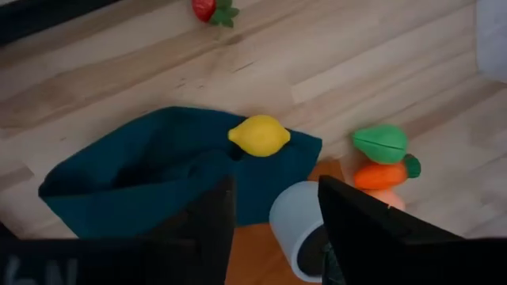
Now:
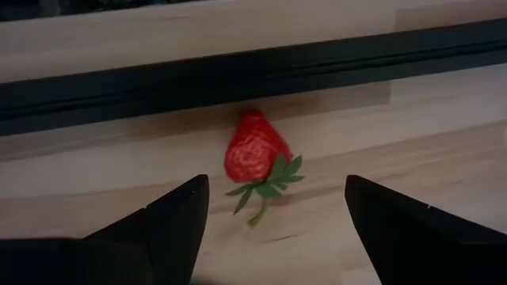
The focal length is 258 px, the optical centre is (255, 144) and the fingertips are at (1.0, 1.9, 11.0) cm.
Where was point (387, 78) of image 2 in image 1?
out of view
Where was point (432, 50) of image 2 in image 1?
out of view
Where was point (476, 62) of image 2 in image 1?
out of view
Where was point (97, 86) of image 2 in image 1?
out of view
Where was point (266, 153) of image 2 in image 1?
out of view
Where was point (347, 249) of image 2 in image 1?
[291, 69]
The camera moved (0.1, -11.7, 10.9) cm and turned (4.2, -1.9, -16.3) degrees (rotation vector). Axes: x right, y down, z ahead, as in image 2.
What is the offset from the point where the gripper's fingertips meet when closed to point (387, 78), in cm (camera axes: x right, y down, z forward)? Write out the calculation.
In image 1: out of view, so can't triangulate
Depth ≈ 12.1 cm
Right of the camera = (x - centre x) × depth / focal length = (387 - 255) × 12.1 / 258 = 6.2 cm
Down from the camera = (y - centre y) × depth / focal length = (78 - 144) × 12.1 / 258 = -3.1 cm
From the fingertips = (right, down, depth) - fingertips = (6.2, -3.1, 12.1) - (1.0, 1.9, 11.0) = (5.2, -5.0, 1.1) cm
Is that point where the fingertips would close? no
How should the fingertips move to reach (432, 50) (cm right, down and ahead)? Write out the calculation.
In image 1: out of view, so can't triangulate
Depth ≈ 11.9 cm
Right of the camera ≈ 8.3 cm
Down from the camera ≈ -4.4 cm
From the fingertips = (right, down, depth) - fingertips = (8.3, -4.4, 11.9) - (1.0, 1.9, 11.0) = (7.3, -6.3, 0.9) cm
Is that point where the fingertips would close? no
